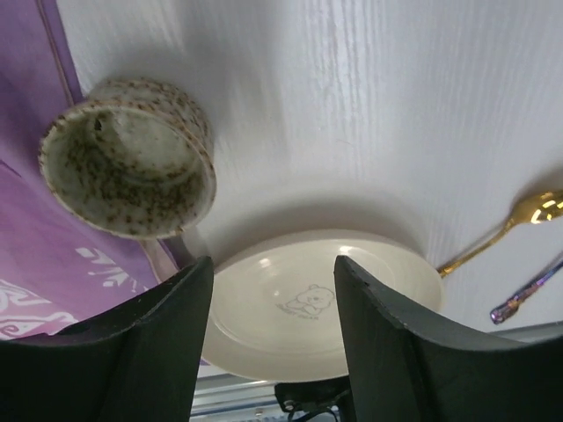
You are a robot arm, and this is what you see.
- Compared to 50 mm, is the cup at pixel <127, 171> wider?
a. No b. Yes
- b
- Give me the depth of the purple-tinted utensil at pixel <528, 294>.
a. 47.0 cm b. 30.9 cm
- b
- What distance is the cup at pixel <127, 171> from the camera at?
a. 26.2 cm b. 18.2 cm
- b
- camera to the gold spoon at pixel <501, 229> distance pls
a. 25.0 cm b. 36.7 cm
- a
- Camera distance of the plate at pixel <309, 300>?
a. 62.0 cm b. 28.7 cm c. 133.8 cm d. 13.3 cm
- b
